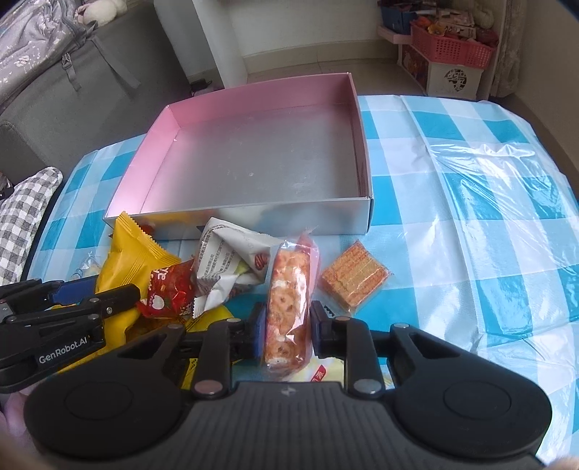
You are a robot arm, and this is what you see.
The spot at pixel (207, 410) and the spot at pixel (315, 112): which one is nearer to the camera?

spot at pixel (207, 410)

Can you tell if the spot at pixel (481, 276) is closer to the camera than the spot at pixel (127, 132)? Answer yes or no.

Yes

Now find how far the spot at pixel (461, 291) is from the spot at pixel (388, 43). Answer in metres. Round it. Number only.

1.26

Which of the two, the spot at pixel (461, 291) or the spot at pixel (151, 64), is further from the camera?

spot at pixel (151, 64)

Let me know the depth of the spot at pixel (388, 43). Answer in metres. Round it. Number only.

0.91

